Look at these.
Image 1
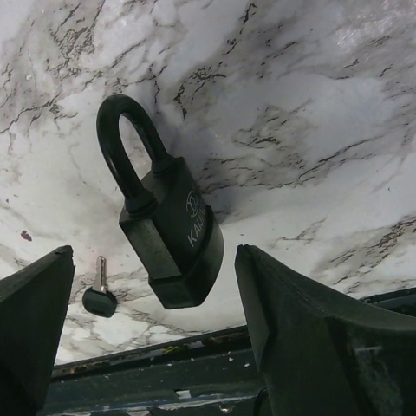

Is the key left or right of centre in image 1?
left
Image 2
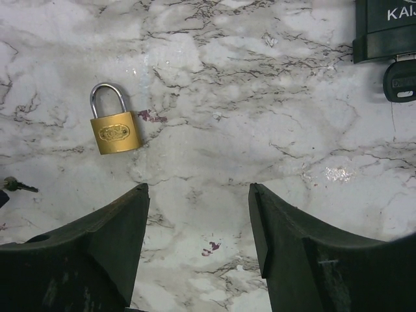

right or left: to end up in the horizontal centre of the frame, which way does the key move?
right
